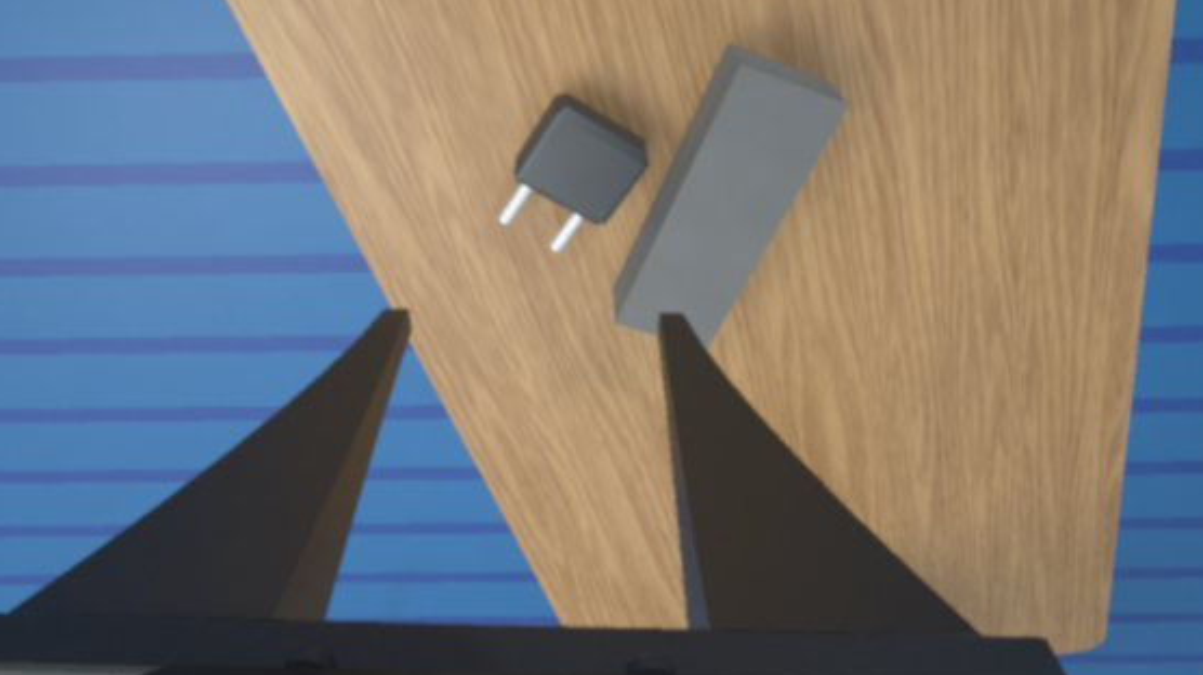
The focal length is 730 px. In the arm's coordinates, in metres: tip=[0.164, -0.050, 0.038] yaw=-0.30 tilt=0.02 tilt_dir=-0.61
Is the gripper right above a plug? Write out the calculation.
Plug: pixel (576, 165)
Where the gripper would land: (549, 147)
Offset right in the picture ≈ 0.008 m
Offset up in the picture ≈ -0.006 m
Picture right, in the arm's axes = (cos(yaw), sin(yaw)) = (cos(-0.30), sin(-0.30)) = (0.955, -0.296)
Picture up, in the arm's axes = (-sin(yaw), cos(yaw)) = (0.296, 0.955)
Move = offset right × picture right + offset up × picture up = 0.008 × (0.955, -0.296) + (-0.006) × (0.296, 0.955) = (0.006, -0.008) m
Target = tip + move = (0.164, -0.050) + (0.006, -0.008) = (0.170, -0.058) m
Distance to move = √(0.006² + (-0.008)²) = 0.010 m
Lined up (within 0.02 m)? 0.010 < 0.02, so yes
